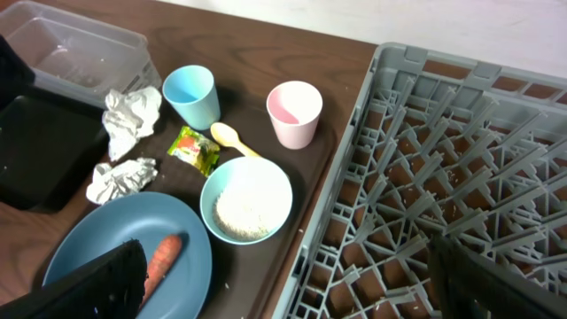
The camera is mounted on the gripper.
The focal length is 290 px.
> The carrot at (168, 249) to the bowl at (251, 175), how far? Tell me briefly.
My estimate is 14.4 centimetres.
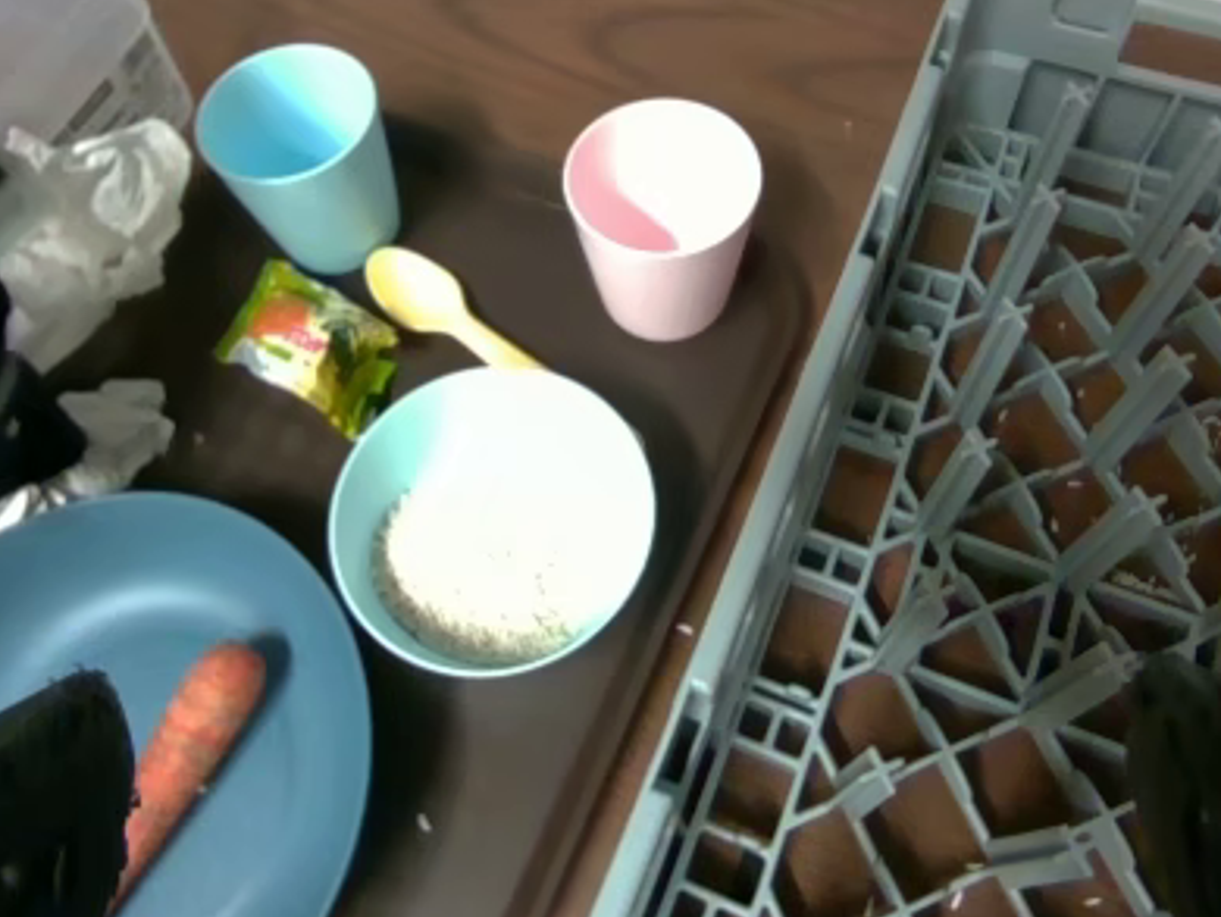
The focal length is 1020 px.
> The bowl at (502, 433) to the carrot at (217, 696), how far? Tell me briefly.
My estimate is 14.3 centimetres.
